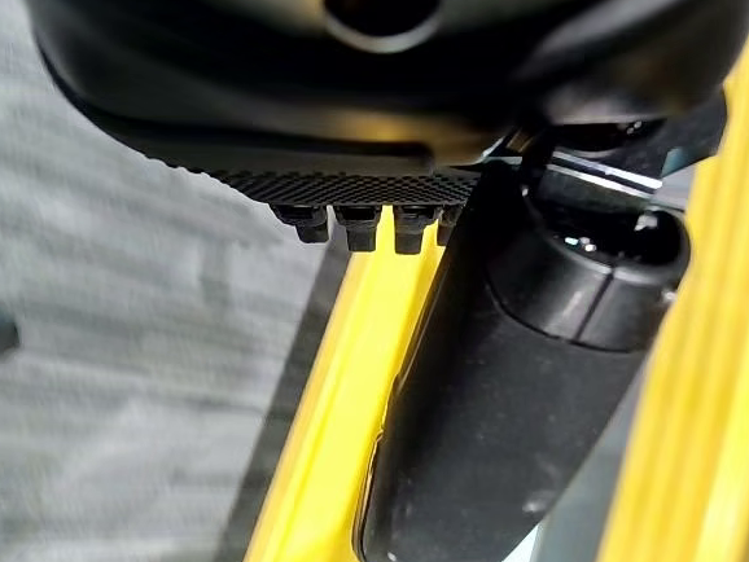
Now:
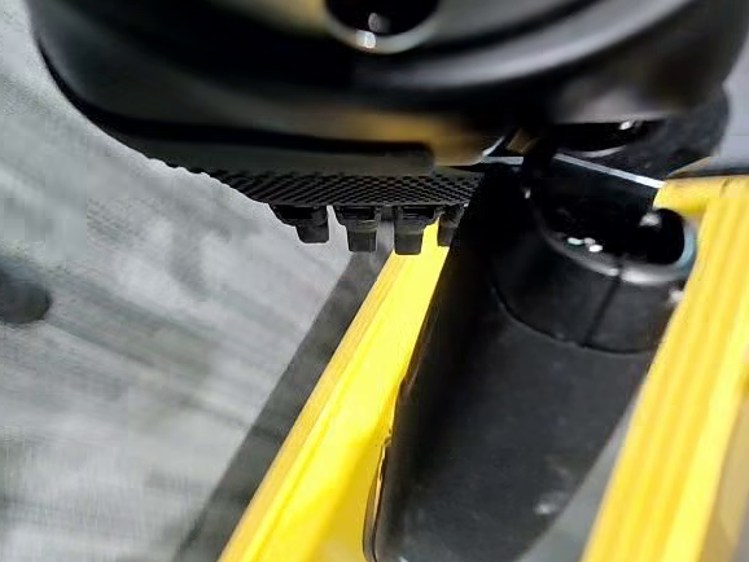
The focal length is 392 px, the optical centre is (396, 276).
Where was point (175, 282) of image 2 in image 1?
[148, 284]
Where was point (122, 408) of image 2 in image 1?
[126, 419]
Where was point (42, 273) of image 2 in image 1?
[0, 303]
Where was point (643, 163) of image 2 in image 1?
on the gripper
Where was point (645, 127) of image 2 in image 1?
on the gripper
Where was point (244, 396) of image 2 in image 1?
[252, 385]
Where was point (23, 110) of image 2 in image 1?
out of view
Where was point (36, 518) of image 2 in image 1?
[69, 536]
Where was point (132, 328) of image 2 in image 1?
[115, 339]
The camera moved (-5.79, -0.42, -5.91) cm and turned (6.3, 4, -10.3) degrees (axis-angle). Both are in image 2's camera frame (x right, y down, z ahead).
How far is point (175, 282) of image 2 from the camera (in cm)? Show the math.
In image 1: (148, 284)
Lens distortion: small
Without the rotation = (148, 284) rotated by (-6.3, -4, 10.3) degrees = (106, 279)
Shift in x = 106 - 175 = -69 px
Pixels from centre = 106 - 396 = -290 px
Depth = (focal length × move right - pixels from centre × move ahead) / shift = (392 × (-5.79) - (-290) × (-5.91)) / (-69) = (-2269.68 - 1713.9) / (-69) = -3983.58 / (-69) = 57.7 cm
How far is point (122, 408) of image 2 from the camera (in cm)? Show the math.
In image 1: (126, 419)
Lens distortion: small
Without the rotation = (126, 419) rotated by (-6.3, -4, 10.3) degrees = (43, 420)
Shift in x = 43 - 122 = -79 px
Pixels from centre = 43 - 396 = -353 px
Depth = (focal length × move right - pixels from centre × move ahead) / shift = (392 × (-5.79) - (-353) × (-5.91)) / (-79) = (-2269.68 - 2086.23) / (-79) = -4355.91 / (-79) = 55.1 cm
